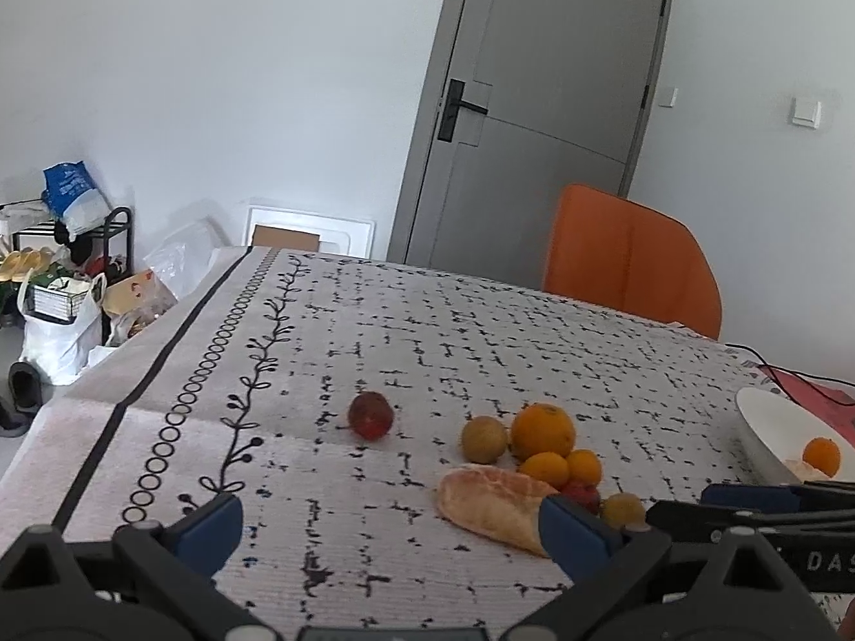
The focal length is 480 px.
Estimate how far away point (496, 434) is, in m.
0.25
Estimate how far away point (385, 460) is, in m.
0.24
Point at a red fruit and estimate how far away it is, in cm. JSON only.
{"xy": [370, 415], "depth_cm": 24.6}
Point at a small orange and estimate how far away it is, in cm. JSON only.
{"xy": [585, 467], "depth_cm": 24.2}
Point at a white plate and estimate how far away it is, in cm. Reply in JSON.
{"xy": [775, 430], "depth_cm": 35.2}
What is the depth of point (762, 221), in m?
0.97
